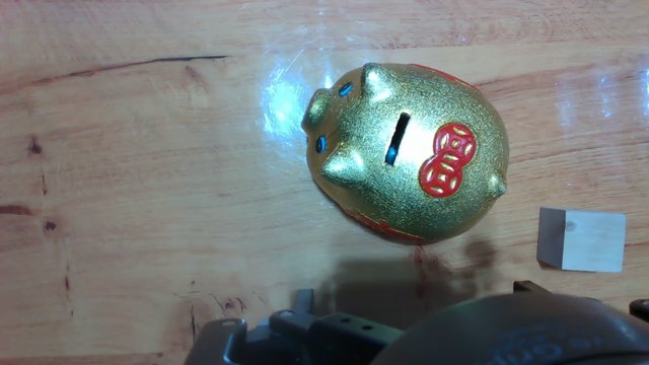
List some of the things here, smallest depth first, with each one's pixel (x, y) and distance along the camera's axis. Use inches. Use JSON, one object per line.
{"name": "gold piggy bank", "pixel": [417, 152], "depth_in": 12.0}
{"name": "white cube", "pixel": [568, 239], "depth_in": 14.9}

